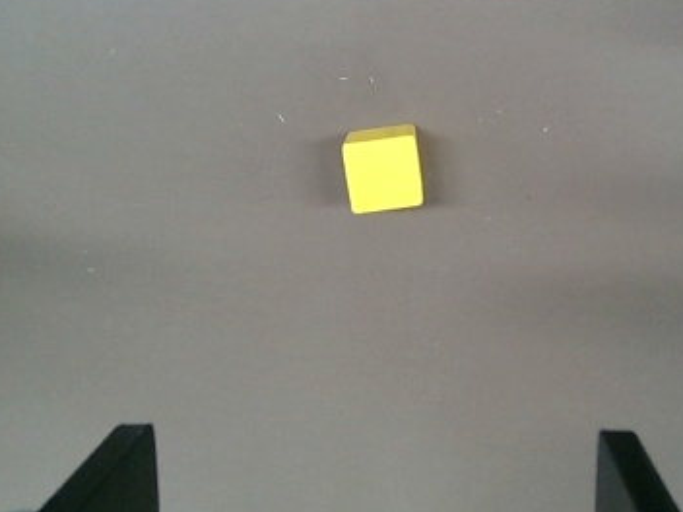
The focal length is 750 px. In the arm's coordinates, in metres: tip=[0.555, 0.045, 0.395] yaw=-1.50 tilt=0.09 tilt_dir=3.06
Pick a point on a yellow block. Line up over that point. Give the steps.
Yellow block: at (379, 154)
Going straight down, the gripper lands at: (418, 158)
Gap right in the image ≈ -0.026 m
Gap up in the image ≈ 0.003 m
Image right, in the arm's axes = (cos(yaw), sin(yaw)) = (cos(-1.50), sin(-1.50)) = (0.071, -0.997)
Image up, in the arm's axes = (-sin(yaw), cos(yaw)) = (0.997, 0.071)
Move = gap right × image right + gap up × image up = -0.026 × (0.071, -0.997) + 0.003 × (0.997, 0.071) = (0.001, 0.026) m
Target = tip + move = (0.555, 0.045) + (0.001, 0.026) = (0.556, 0.071) m
Distance to move = √(0.001² + 0.026²) = 0.026 m
Lined up to begin with (within 0.02 m)? 0.026 ≥ 0.02, so no
